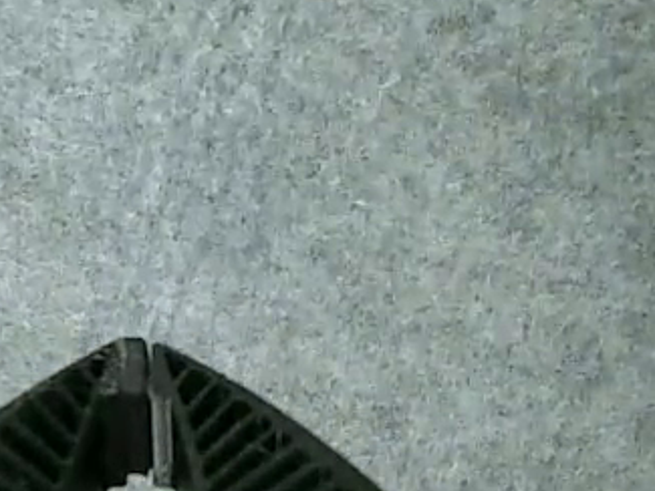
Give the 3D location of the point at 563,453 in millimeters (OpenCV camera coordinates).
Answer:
(67, 60, 283)

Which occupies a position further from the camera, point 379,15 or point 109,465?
point 379,15

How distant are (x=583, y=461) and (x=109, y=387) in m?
0.196

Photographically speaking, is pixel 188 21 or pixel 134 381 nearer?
pixel 134 381

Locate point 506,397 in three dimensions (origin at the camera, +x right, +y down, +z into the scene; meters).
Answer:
(0.051, 0.044, 0.278)

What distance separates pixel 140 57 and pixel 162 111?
0.053 ft

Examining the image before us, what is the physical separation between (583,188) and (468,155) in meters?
0.033

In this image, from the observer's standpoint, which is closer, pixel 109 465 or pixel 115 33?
pixel 109 465

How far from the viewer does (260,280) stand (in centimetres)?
26.2

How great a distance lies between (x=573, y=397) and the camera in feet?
0.917

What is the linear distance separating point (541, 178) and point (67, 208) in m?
0.132

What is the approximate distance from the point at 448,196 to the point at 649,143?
55 mm

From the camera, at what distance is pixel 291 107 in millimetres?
253

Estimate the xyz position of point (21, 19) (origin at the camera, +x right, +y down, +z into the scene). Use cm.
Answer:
(-8.3, -6.2, 23.9)

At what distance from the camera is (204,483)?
102 mm

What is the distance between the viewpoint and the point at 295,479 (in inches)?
3.96

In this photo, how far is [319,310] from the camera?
26.6 centimetres

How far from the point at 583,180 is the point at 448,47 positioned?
0.053 metres

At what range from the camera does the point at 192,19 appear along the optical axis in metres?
0.245

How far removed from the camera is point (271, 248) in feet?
0.855

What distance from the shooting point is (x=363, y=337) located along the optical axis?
269 mm
